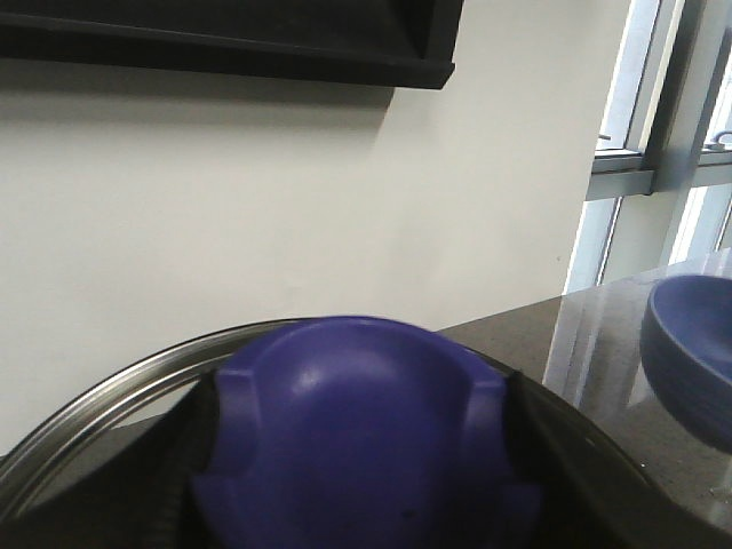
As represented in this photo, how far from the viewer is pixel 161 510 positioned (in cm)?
6.4

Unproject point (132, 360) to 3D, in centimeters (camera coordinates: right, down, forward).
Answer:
(-19.7, 9.1, 47.6)

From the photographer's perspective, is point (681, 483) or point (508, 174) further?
point (508, 174)

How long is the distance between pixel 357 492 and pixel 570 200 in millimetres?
757

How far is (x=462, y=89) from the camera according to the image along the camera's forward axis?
1.988ft

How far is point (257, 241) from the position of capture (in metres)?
0.512

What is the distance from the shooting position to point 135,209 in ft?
1.441

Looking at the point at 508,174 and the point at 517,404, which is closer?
the point at 517,404

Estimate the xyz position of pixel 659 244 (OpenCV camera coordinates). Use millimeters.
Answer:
(797, -21, 1548)

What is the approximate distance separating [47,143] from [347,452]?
37.6 centimetres

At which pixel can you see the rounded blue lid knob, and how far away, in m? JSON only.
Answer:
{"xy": [360, 447], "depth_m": 0.101}

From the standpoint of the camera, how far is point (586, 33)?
693mm

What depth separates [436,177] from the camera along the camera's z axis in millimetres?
622

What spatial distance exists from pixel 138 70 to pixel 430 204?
1.089 ft

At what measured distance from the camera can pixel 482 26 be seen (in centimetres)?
59.2

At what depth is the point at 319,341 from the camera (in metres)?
0.112

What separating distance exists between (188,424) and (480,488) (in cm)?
4.8

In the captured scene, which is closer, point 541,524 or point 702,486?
point 541,524
